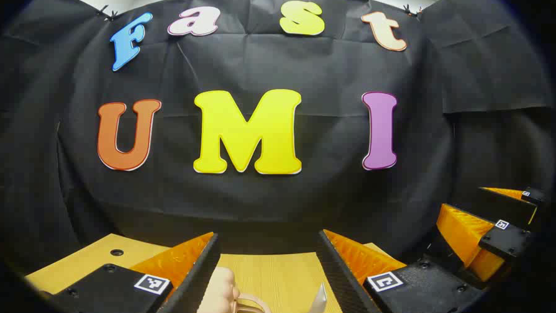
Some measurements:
Q: If you measured from the camera, would the point at (194, 135) or the light wooden desk at (278, 278) be closer?
A: The light wooden desk at (278, 278) is nearer.
Q: How far is the point at (210, 48) away from the light wooden desk at (278, 278)?
A: About 0.866 m, straight-line.
Q: In this picture, how far from the camera is the point at (210, 48)?
A: Around 0.564 m.
Q: Determine whether the point at (405, 217) is positioned at a distance of less than 0.4 m from the camera. Reply YES or NO.
A: NO
Q: Could you estimate how far the point at (288, 105) is from the camera?
A: Close to 0.590 m.
Q: what depth is the point at (218, 21) at
A: I'd say 0.561 m.
Q: Tell me how far into the scene the point at (276, 44) sits, measured from the camera.
A: It's 0.589 m away.
